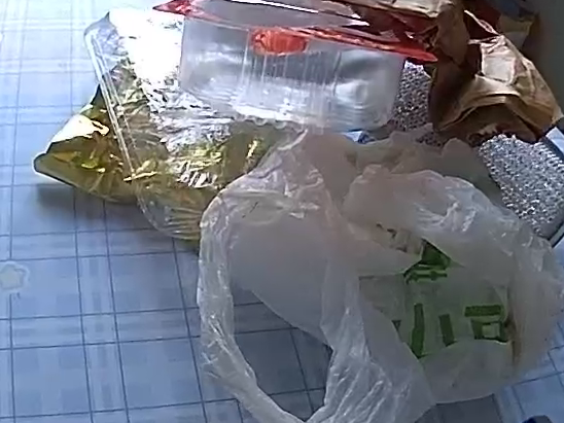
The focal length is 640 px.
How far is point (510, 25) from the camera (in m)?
1.573
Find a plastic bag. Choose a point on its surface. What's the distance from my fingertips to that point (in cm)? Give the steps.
Where the fingertips would meet: at (255, 417), depth ≈ 13.1 cm
Plastic bag: at (359, 292), depth ≈ 26.6 cm
Ahead = object depth - fingertip depth = 26.6 - 13.1 = 13.5 cm
Right of the fingertips ≈ 4.4 cm
Down from the fingertips ≈ -1.8 cm
Distance = √(ahead² + right² + down²) = √(13.5² + 4.4² + (-1.8)²) = 14.3 cm
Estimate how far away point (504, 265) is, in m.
0.270
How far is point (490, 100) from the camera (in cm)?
29.0
